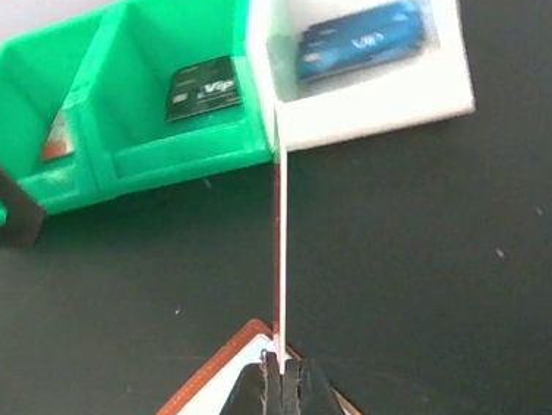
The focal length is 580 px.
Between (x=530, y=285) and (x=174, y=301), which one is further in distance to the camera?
(x=174, y=301)

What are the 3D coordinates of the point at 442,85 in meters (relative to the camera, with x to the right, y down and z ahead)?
(0.094, -0.068, 0.322)

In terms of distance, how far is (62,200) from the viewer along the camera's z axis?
386 mm

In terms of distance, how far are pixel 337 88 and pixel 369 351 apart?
0.209 meters

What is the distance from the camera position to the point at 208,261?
0.350m

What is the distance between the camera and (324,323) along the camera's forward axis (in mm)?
294

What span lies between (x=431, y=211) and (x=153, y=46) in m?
0.283

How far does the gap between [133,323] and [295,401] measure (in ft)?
0.909

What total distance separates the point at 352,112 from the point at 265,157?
2.35 inches

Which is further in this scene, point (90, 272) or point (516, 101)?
point (90, 272)

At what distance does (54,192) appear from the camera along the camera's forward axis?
15.27 inches

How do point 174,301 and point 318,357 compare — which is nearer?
point 318,357

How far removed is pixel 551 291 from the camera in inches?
10.43

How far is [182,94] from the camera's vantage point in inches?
18.62

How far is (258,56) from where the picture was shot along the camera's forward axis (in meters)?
0.341

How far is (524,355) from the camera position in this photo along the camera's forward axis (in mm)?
250

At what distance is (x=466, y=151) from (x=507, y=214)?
0.054m

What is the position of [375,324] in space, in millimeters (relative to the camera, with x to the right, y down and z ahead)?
(49, 57, 284)

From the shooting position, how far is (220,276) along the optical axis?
33.9 centimetres

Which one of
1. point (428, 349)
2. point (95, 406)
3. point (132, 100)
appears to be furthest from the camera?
point (132, 100)

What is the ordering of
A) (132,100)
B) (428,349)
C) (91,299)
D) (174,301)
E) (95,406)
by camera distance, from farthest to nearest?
(132,100) → (91,299) → (174,301) → (95,406) → (428,349)

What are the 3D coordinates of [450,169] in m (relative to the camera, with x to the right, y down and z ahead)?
(0.101, -0.022, 0.334)

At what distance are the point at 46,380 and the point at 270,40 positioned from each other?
0.246m
